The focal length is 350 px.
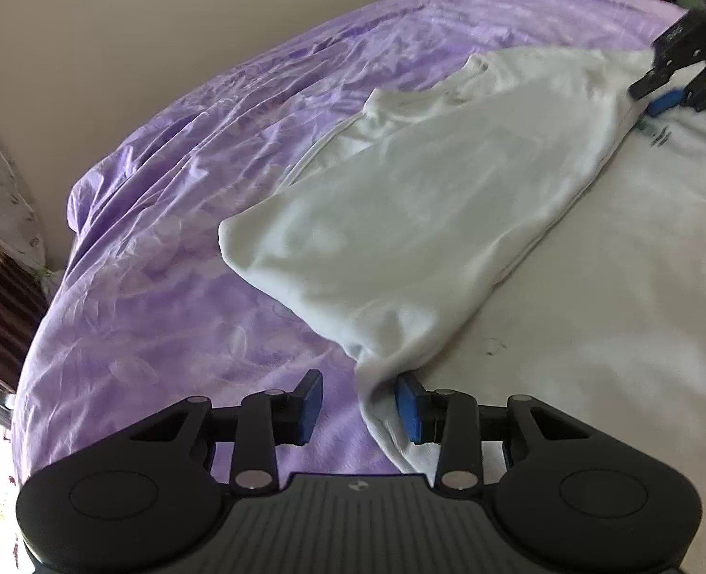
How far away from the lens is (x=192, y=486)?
0.175 ft

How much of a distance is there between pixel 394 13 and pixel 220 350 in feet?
3.065

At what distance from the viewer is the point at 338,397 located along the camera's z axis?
7.21 inches

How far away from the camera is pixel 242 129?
42.1cm

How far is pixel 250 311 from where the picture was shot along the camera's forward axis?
0.767 feet

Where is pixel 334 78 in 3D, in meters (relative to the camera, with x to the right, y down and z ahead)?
(-0.029, -0.331, 0.485)

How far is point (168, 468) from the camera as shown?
2.24 inches

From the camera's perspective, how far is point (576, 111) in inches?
10.03

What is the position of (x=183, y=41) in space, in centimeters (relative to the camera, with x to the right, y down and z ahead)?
(-77.5, -112.7, 116.6)

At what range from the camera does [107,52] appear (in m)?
1.011

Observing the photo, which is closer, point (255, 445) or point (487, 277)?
point (255, 445)

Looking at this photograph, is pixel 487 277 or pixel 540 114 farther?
pixel 540 114

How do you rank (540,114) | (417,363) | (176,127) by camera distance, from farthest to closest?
(176,127) → (540,114) → (417,363)

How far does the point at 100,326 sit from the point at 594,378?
0.346 meters

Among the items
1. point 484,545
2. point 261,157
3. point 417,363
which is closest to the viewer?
point 484,545

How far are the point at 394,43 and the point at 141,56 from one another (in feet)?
4.335

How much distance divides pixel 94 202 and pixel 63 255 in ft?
4.440

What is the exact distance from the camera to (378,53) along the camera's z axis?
0.523 m

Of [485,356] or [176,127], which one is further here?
[176,127]

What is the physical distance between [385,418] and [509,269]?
0.369 feet

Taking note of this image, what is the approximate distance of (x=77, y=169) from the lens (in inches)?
48.35

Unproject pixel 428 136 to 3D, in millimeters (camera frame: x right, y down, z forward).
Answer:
(63, -126, 269)

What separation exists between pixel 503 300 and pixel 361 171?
0.147 m
